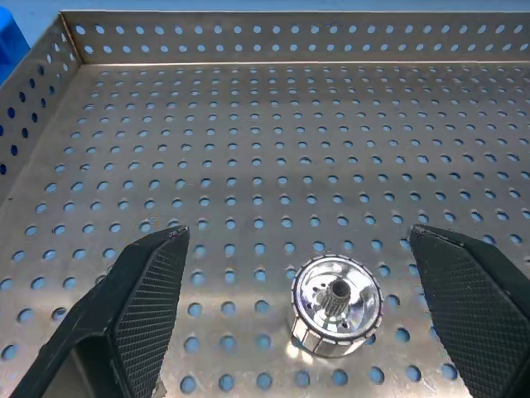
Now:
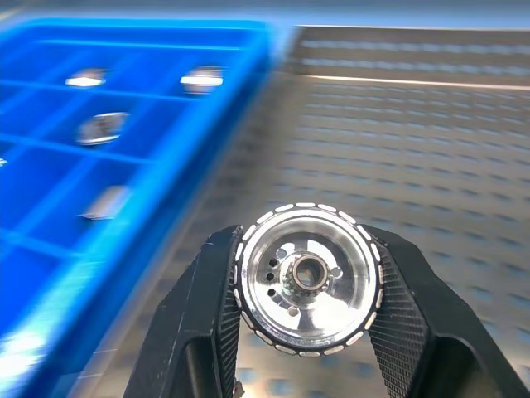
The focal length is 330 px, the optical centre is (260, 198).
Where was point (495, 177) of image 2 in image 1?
[270, 145]
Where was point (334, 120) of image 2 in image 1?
[130, 112]
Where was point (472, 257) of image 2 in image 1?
[249, 217]
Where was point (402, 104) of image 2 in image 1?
[194, 89]
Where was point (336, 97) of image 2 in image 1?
[131, 88]
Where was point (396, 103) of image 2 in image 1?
[189, 88]
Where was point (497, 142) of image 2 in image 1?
[273, 114]
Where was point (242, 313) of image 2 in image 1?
on the gripper
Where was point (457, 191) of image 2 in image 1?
[240, 162]
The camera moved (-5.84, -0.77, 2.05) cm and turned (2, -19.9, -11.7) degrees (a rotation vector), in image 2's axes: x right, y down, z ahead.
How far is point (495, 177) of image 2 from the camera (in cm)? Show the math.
Match in image 1: (270, 145)
Lens distortion: small
With the camera's turn undone = (270, 145) rotated by (-2, 19.9, 11.7) degrees = (400, 169)
Parallax in x = 400 − 495 = -95 px
Pixels from centre = 400 − 260 = 140 px
Depth = (focal length × move right − pixels from centre × move ahead) / parallax = (330 × (-5.84) − 140 × 2.05) / (-95) = (-1927.2 − 287) / (-95) = -2214.2 / (-95) = 23.3 cm
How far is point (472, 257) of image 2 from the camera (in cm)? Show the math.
Match in image 1: (249, 217)
Lens distortion: small
With the camera's turn undone = (249, 217) rotated by (-2, 19.9, 11.7) degrees = (361, 239)
Parallax in x = 361 − 472 = -111 px
Pixels from centre = 361 − 260 = 101 px
Depth = (focal length × move right − pixels from centre × move ahead) / parallax = (330 × (-5.84) − 101 × 2.05) / (-111) = (-1927.2 − 207.05) / (-111) = -2134.25 / (-111) = 19.2 cm
